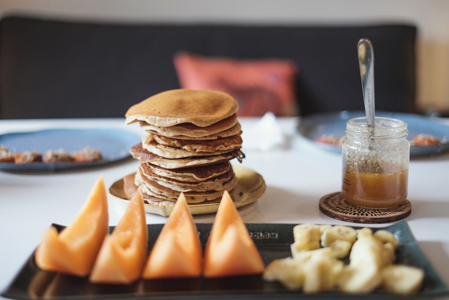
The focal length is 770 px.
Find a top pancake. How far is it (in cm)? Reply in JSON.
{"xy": [183, 108], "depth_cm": 81.3}
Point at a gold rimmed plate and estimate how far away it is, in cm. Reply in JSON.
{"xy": [238, 193], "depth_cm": 86.7}
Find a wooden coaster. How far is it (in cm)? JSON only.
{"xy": [359, 213], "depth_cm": 80.5}
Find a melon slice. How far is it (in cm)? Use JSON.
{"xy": [77, 237], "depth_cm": 67.0}
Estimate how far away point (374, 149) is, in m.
0.806
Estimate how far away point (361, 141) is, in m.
0.809
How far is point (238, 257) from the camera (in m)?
0.648
